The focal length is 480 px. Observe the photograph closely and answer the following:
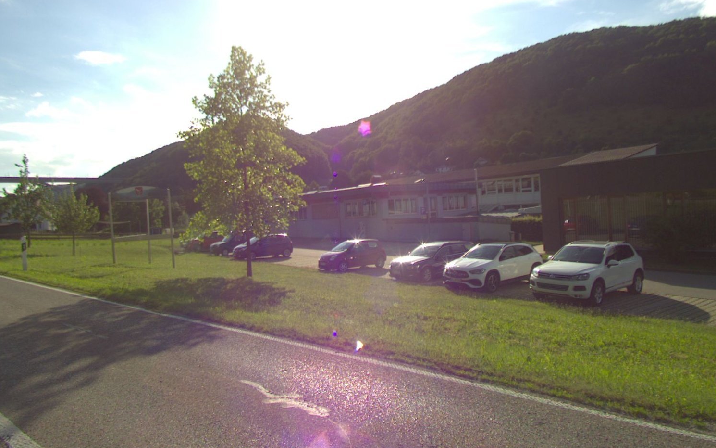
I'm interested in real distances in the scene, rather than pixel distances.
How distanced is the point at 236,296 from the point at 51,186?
1327 inches

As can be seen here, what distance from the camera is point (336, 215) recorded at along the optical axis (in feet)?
162

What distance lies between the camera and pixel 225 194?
1542 centimetres

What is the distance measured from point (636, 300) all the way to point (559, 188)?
14003 mm

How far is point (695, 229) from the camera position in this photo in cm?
2186

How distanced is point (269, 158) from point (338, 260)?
8.34 metres

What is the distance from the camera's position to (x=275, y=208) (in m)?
15.8

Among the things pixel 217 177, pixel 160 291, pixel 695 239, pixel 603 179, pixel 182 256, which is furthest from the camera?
pixel 182 256

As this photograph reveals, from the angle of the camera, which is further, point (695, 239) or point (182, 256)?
point (182, 256)

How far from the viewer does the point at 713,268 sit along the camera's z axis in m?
20.8

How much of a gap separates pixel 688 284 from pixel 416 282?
31.6ft

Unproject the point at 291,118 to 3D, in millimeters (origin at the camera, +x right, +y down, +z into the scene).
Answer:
(-2264, -3495, 16120)

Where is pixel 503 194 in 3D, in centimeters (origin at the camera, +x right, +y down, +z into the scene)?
(1613, -324, 5456)

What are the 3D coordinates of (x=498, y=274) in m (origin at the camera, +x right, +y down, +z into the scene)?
(4.88, 1.69, 17.15)

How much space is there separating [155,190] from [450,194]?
3416cm

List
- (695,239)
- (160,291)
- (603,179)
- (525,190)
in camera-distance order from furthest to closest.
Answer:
1. (525,190)
2. (603,179)
3. (695,239)
4. (160,291)

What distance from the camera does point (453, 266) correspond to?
17502 mm

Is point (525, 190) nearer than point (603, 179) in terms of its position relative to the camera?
No

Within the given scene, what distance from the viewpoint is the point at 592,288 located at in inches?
554

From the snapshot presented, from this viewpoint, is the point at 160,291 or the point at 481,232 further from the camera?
the point at 481,232

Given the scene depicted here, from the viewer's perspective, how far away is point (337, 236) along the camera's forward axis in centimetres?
4962

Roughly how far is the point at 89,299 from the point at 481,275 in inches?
477

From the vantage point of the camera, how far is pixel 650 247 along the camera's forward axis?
75.5 ft
